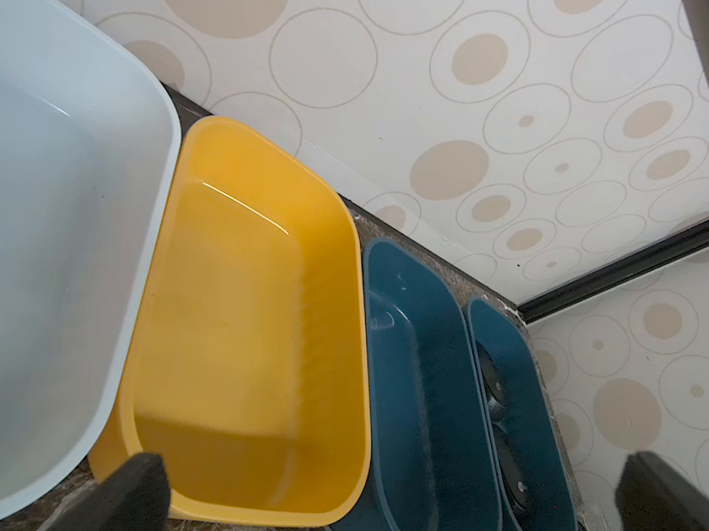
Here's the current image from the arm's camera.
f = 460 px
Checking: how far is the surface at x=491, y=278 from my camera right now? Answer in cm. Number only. 81.6
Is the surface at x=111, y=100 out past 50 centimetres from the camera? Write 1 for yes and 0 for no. 0
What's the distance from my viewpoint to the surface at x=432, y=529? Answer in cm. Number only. 41.3
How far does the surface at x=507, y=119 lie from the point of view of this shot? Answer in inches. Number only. 20.1
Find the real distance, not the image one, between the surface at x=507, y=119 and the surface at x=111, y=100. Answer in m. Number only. 0.402
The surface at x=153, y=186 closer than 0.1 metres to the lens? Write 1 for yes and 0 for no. 0
